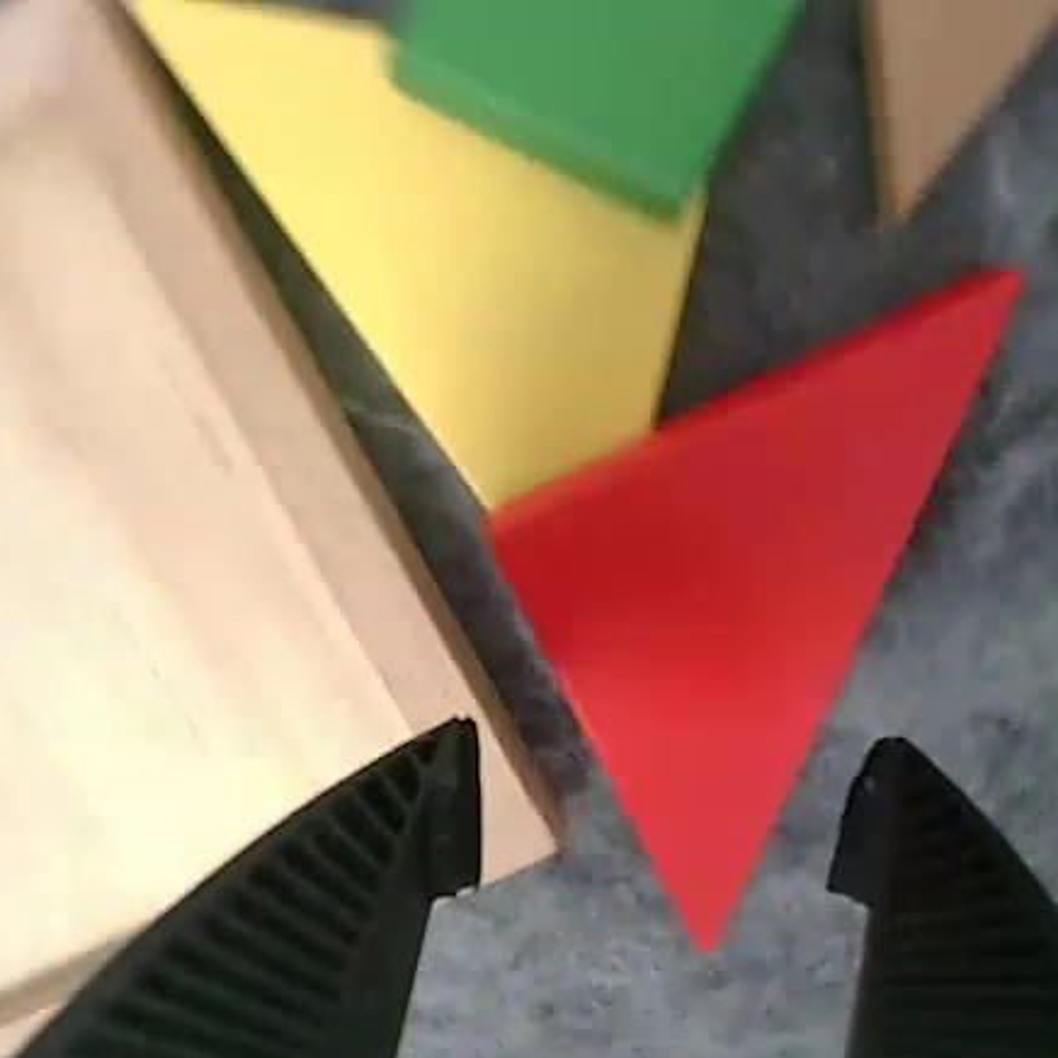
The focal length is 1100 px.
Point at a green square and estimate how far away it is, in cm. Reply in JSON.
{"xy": [622, 90], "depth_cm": 11.6}
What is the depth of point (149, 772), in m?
0.161
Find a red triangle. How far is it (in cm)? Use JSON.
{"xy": [697, 576], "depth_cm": 13.4}
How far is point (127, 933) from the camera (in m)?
0.168
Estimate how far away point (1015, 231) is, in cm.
13.1
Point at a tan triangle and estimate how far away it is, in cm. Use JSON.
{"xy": [940, 54], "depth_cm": 12.2}
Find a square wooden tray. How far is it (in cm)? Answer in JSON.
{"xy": [100, 600], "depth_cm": 15.4}
